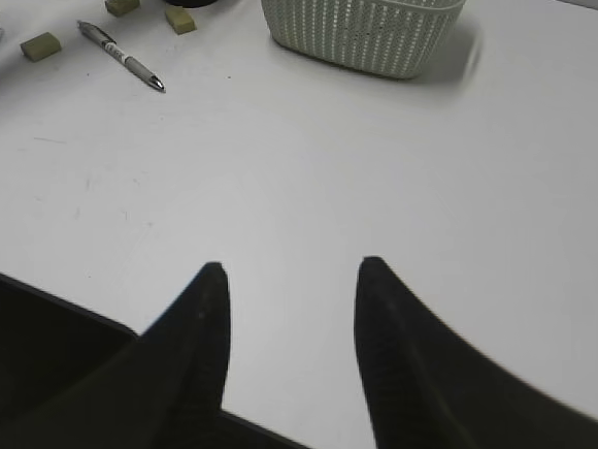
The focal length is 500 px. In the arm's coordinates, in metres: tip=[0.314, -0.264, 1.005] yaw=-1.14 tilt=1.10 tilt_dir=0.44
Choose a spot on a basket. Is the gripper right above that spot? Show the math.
Basket: pixel (365, 17)
Going straight down, the gripper lands: below the picture
Offset right in the picture ≈ 0.068 m
Offset up in the picture ≈ 0.354 m
Picture right, in the arm's axes = (cos(yaw), sin(yaw)) = (cos(-1.14), sin(-1.14)) = (0.418, -0.909)
Picture up, in the arm's axes = (-sin(yaw), cos(yaw)) = (0.909, 0.418)
Move = offset right × picture right + offset up × picture up = 0.068 × (0.418, -0.909) + 0.354 × (0.909, 0.418) = (0.350, 0.086) m
Target = tip + move = (0.314, -0.264) + (0.350, 0.086) = (0.664, -0.178) m
Length of the move = √(0.350² + 0.086²) = 0.360 m
Lined up (within 0.02 m)? 0.360 ≥ 0.02, so no
